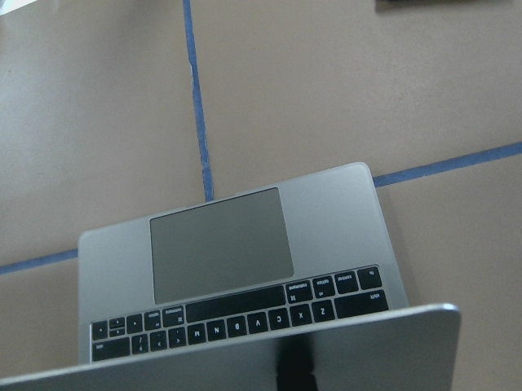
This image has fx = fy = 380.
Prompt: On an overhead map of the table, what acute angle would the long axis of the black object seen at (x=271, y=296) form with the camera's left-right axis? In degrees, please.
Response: 10

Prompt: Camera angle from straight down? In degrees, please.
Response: 24

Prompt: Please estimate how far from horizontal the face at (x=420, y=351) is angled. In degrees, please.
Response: 60

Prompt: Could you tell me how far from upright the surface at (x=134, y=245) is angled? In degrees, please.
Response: 90

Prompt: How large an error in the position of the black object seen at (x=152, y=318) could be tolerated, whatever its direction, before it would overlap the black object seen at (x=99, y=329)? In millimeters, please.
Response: 41

